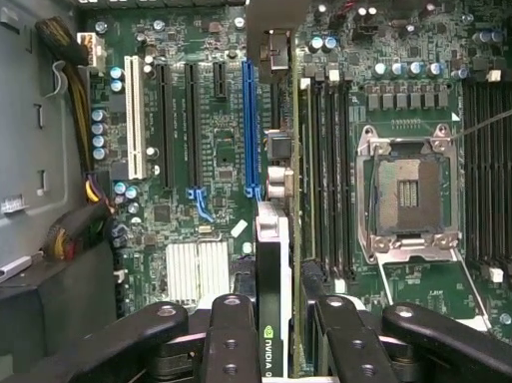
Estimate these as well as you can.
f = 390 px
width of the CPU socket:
7.8 cm
